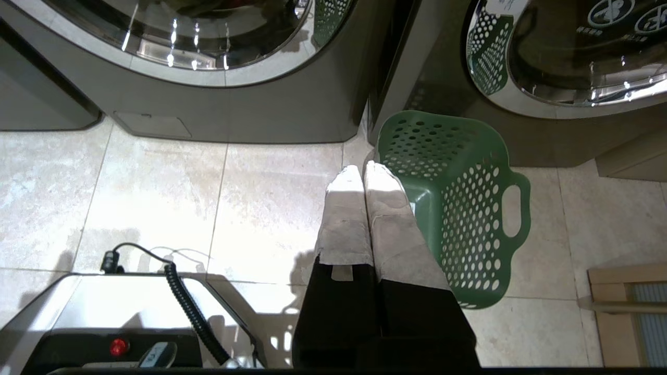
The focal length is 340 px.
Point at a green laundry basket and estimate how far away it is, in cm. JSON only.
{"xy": [443, 151], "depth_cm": 81.6}
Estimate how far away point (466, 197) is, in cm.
81.7
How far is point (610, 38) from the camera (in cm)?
53.4
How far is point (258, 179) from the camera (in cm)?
94.3
